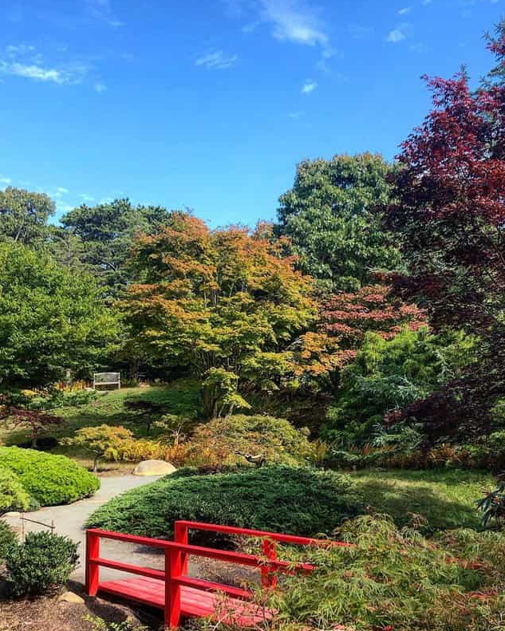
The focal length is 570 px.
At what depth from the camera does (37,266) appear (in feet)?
55.8

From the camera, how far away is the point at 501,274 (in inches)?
263

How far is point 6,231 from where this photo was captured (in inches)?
1782

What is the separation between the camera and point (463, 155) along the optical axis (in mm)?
6482

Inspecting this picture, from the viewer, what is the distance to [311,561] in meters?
2.77

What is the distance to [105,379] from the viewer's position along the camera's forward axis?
2609 cm

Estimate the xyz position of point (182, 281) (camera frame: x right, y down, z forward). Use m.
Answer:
(-2.00, -0.95, 16.36)

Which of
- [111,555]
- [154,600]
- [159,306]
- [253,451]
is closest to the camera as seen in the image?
[154,600]

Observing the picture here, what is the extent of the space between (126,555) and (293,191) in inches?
776

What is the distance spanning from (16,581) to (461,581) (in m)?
4.44

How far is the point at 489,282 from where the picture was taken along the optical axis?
698 cm

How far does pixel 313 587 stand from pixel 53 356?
1387cm

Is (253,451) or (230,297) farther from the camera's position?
(230,297)

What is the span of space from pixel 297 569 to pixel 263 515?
401 cm

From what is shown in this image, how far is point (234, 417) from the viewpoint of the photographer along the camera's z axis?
13473 mm

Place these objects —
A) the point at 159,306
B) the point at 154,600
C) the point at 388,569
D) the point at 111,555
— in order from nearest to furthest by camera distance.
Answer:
the point at 388,569
the point at 154,600
the point at 111,555
the point at 159,306

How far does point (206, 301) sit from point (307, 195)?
9.73m

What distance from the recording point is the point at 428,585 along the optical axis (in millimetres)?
2278

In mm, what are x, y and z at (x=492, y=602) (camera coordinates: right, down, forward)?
(913, 1091, 2038)

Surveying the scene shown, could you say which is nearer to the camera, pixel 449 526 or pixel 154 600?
pixel 154 600

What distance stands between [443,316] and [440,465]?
5.19 metres

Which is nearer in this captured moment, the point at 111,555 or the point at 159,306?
the point at 111,555

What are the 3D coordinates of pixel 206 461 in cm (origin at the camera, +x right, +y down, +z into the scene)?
(-103, 324, 1233)
